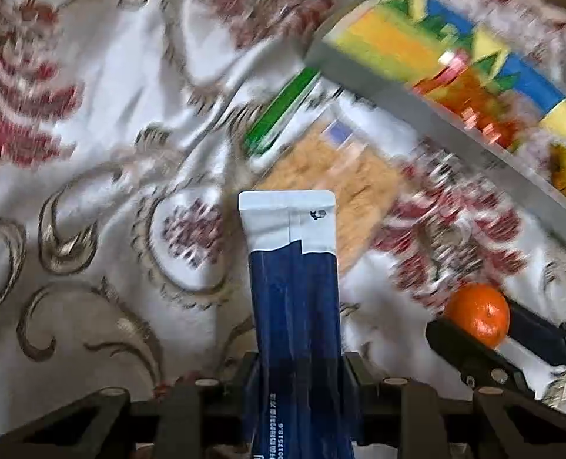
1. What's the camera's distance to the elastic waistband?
elastic waistband not found
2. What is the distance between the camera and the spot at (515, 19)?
0.54 m
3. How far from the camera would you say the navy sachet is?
0.16 m
